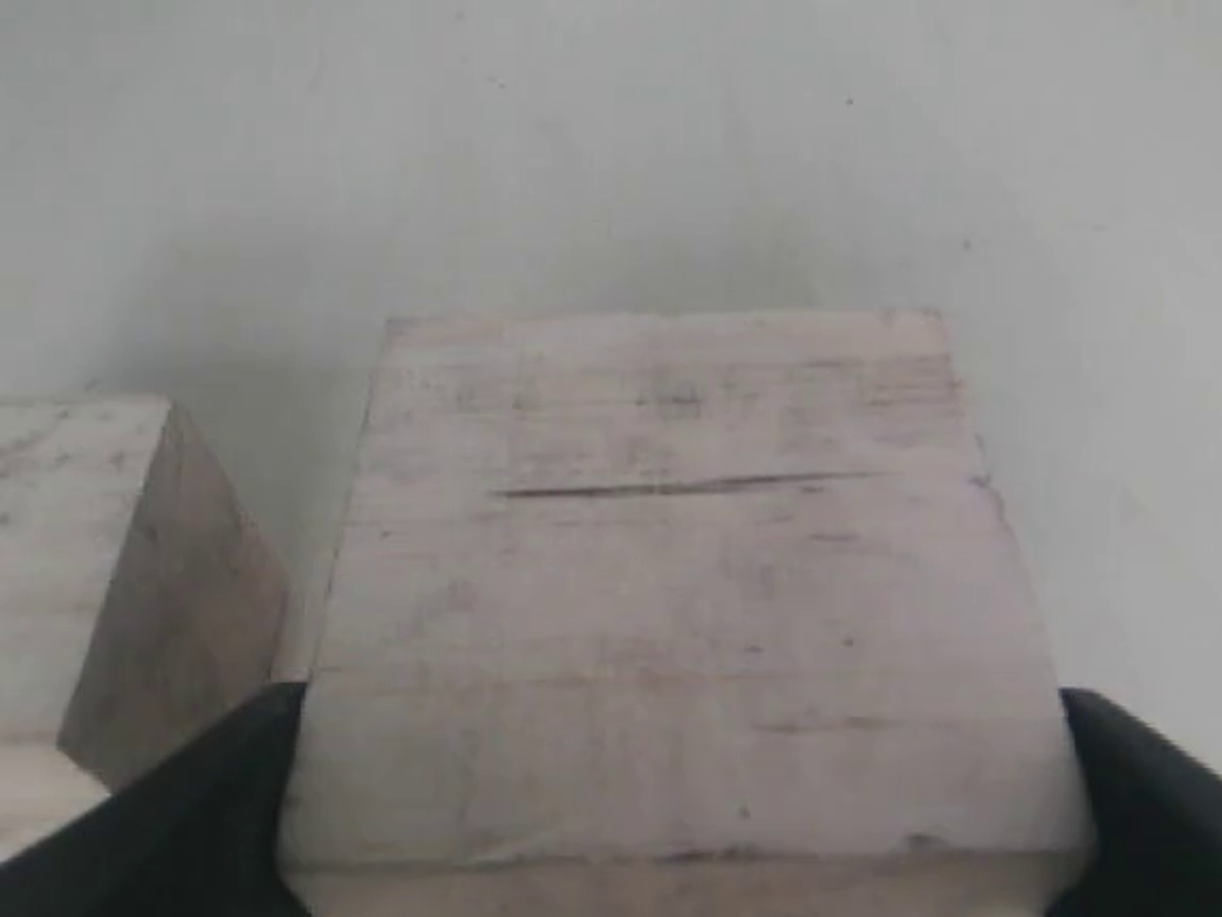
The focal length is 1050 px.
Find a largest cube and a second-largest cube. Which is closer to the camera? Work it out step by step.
Largest cube: pixel (683, 619), depth ≈ 11.0 cm
Second-largest cube: pixel (107, 555), depth ≈ 14.6 cm
Depths: 11.0 < 14.6
Answer: largest cube
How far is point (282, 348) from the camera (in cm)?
25.3
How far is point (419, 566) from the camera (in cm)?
11.5
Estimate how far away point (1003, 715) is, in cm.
10.4
